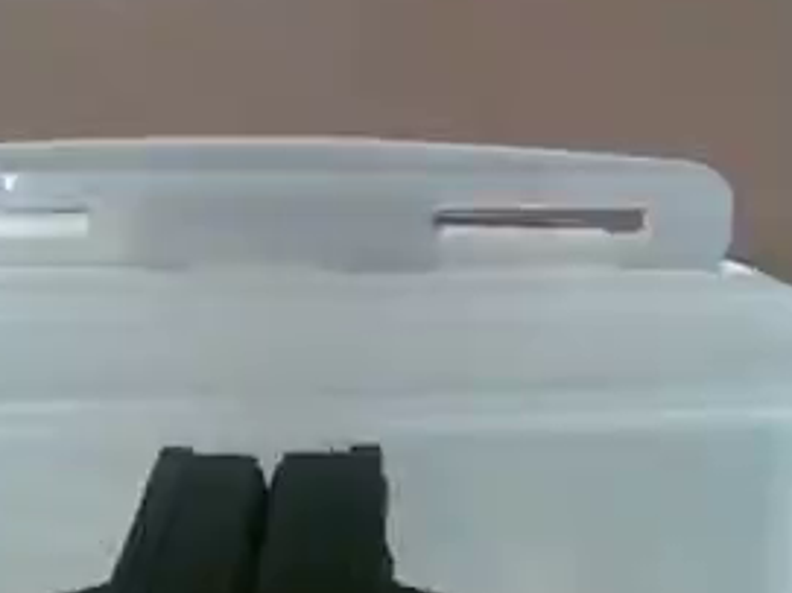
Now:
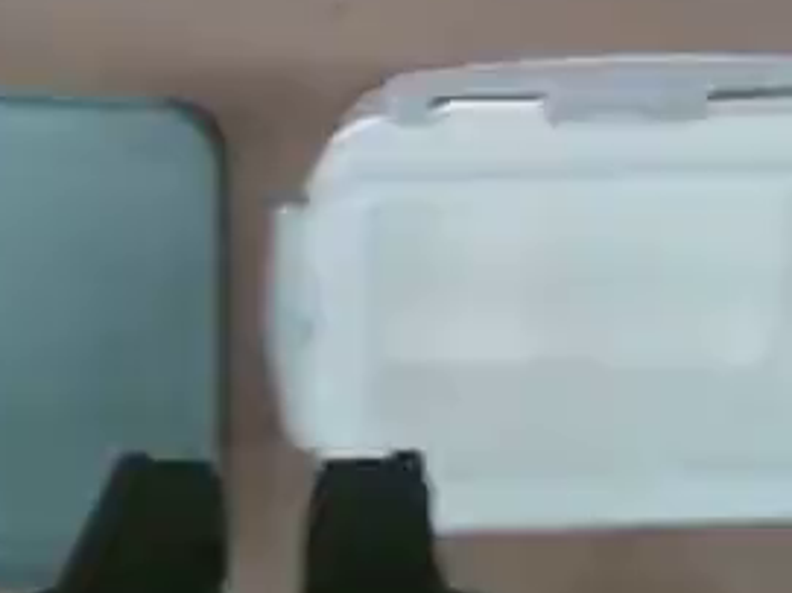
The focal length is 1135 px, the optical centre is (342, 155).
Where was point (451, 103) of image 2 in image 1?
out of view
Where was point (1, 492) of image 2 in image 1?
out of view
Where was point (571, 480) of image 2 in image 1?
out of view
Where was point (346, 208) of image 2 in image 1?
out of view
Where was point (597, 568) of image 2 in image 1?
out of view
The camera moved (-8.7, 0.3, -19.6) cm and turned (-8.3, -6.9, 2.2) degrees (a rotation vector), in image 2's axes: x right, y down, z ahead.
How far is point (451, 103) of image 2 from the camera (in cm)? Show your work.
Match in image 1: out of view, so can't triangulate
Estimated depth ~ 40.6 cm
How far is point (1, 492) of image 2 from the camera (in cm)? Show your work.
Match in image 1: out of view, so can't triangulate
Estimated depth ~ 55.3 cm
